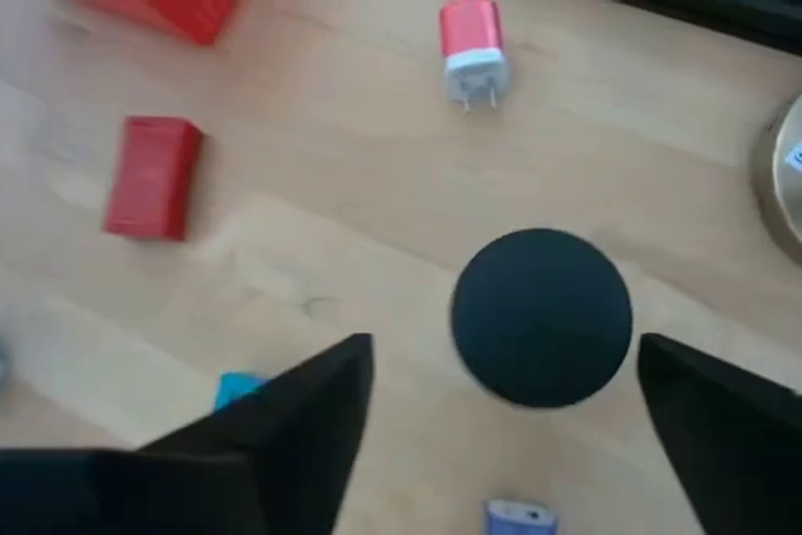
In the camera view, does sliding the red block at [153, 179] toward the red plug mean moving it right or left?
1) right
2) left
1)
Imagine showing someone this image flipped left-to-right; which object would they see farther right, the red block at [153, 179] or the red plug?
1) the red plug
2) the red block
2)
